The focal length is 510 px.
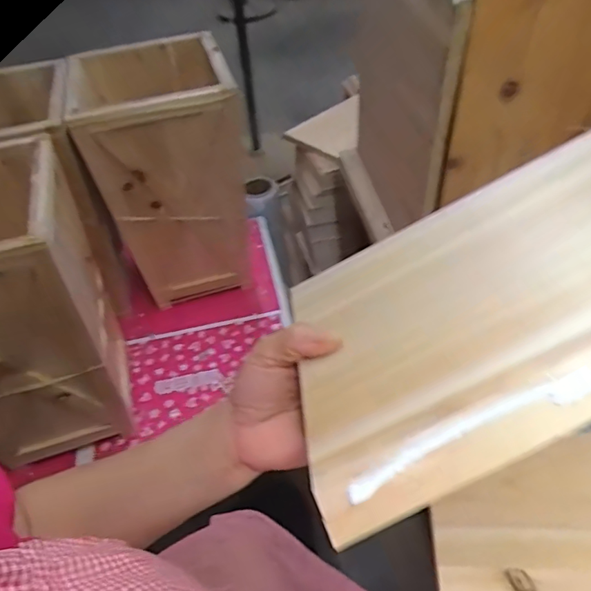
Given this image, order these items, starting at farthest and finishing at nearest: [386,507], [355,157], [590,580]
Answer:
1. [355,157]
2. [590,580]
3. [386,507]

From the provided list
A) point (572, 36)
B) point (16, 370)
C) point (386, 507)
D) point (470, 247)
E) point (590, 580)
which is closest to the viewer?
point (386, 507)

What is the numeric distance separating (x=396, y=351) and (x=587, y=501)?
0.31m

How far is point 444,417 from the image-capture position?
229 millimetres

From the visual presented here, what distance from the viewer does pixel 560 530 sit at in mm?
451

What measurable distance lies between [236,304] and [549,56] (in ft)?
2.48

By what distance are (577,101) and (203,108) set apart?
50.0 centimetres

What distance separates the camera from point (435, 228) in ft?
1.23

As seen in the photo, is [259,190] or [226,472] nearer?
[226,472]

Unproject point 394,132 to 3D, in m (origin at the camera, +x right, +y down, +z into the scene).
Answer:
(0.181, -0.298, 0.936)

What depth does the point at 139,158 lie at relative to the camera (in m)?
0.81

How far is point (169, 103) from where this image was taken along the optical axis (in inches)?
29.22

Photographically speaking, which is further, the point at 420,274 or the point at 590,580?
the point at 590,580

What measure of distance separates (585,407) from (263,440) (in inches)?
7.95

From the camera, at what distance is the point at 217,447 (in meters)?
0.36

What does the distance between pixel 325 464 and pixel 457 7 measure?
1.506ft

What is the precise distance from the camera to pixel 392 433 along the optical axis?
0.776 feet

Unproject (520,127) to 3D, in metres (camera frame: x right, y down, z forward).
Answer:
(0.258, -0.193, 0.587)

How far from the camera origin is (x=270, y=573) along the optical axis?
1.966 feet

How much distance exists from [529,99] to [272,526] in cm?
61.2

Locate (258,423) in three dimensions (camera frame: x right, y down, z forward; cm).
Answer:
(-2.5, 8.7, 34.8)

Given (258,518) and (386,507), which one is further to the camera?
(258,518)

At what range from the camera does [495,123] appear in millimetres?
578
